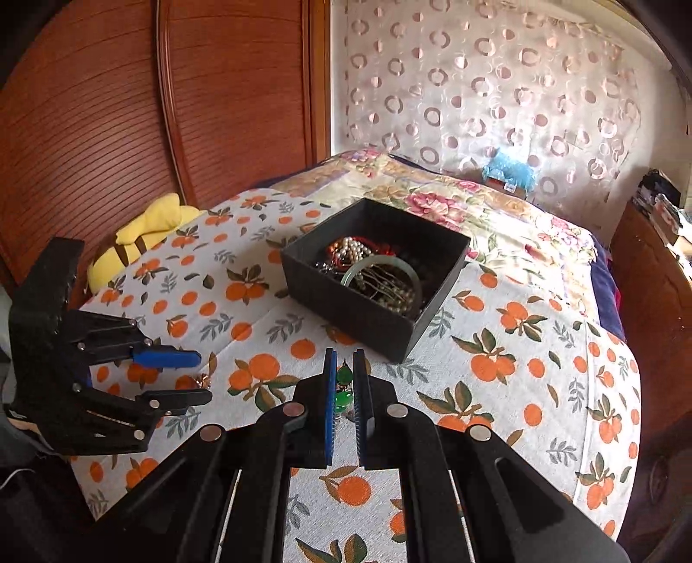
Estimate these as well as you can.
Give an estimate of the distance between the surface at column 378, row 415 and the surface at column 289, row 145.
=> 129.4 cm
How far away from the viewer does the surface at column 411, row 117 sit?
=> 164.5 cm
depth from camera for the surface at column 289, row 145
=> 111.0 cm
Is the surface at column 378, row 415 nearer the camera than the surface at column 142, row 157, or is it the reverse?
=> The surface at column 378, row 415
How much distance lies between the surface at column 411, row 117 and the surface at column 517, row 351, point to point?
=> 201.3 cm
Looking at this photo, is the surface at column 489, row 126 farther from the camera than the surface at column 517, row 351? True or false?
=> True
